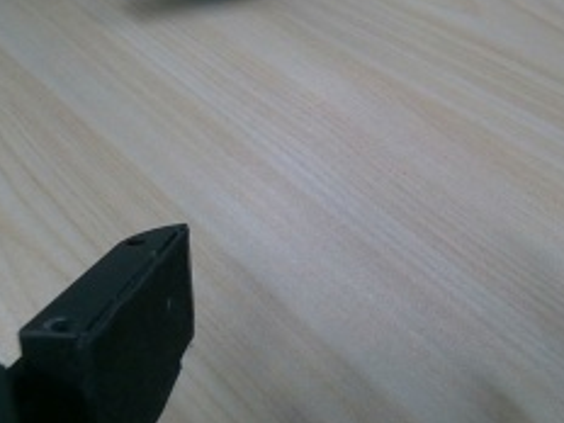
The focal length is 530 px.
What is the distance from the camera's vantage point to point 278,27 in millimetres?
192

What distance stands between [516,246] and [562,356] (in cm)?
3.1

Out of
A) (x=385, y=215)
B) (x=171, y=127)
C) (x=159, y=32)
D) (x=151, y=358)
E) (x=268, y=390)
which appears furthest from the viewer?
(x=159, y=32)

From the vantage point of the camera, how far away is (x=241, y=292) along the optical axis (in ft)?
0.45

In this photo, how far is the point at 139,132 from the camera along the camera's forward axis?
0.556ft

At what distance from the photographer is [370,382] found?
4.81 inches

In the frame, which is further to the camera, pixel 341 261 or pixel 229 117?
pixel 229 117

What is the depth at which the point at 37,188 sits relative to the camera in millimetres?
161

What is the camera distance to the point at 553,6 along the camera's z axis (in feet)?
0.62

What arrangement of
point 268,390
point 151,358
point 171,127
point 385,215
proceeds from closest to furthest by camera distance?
point 151,358 < point 268,390 < point 385,215 < point 171,127

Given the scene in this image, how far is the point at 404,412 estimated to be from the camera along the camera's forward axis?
0.386 feet

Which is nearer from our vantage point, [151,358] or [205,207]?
[151,358]

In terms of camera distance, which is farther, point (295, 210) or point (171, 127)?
point (171, 127)

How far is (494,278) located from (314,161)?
0.201 ft

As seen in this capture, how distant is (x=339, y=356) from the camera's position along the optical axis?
0.414 feet

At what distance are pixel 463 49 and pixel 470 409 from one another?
12.2 cm

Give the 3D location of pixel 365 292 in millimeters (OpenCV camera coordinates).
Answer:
(22, 21, 134)

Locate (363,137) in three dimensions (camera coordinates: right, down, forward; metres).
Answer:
(0.025, -0.023, 0.162)

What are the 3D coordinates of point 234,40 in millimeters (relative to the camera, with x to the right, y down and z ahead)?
(-16, -61, 190)

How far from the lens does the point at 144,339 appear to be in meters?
0.08

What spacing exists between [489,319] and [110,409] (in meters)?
0.09

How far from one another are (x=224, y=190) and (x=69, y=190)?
0.04 metres

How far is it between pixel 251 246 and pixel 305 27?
9.1 centimetres
